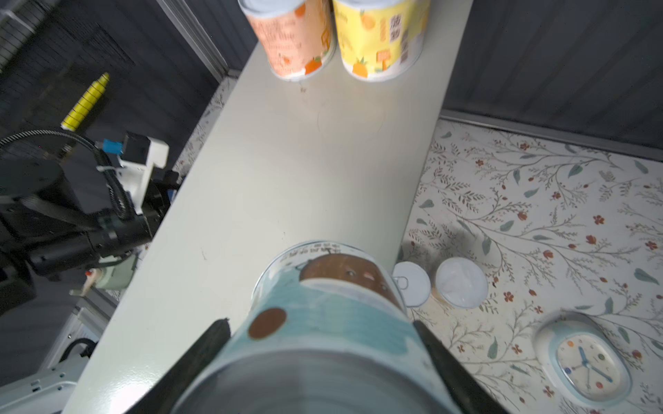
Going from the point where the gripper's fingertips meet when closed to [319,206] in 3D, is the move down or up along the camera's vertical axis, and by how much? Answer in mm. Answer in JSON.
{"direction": "up", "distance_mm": 47}

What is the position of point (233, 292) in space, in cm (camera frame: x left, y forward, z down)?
(6.8, 18.5, 6.7)

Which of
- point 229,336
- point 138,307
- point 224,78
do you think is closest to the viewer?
point 229,336

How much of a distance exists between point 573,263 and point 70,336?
1174mm

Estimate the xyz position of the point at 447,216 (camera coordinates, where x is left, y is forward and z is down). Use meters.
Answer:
(-0.270, 0.491, 0.029)

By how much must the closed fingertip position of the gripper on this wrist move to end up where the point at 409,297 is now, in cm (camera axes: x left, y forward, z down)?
(-16.0, 31.6, 10.9)

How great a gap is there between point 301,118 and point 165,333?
0.681 ft

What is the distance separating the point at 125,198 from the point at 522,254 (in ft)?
2.140

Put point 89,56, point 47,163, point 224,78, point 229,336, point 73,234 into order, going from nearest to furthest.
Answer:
point 229,336, point 47,163, point 73,234, point 89,56, point 224,78

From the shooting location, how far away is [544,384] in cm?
37.8

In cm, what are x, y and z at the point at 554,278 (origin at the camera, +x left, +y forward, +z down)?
(-42.3, 41.7, 12.9)

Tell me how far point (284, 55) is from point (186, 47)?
2.307 feet

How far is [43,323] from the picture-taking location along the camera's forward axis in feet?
1.969

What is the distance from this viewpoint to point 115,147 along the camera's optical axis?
0.281 meters

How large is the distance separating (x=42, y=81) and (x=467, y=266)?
864mm

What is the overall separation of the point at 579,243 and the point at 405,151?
0.482m

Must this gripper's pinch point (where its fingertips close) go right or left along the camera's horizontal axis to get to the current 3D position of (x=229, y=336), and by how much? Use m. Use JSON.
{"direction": "left", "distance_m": 0.033}

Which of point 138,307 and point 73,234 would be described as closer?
point 138,307

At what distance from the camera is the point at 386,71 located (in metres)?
0.204

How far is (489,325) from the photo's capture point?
418mm

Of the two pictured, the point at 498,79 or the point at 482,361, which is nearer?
the point at 482,361

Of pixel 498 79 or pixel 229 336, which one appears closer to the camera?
pixel 229 336

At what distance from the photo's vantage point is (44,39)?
0.457 m

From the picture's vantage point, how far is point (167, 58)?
26.57 inches

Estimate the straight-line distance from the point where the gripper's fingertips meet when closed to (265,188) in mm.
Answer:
137

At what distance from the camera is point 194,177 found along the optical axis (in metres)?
0.231

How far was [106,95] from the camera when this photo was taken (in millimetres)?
457
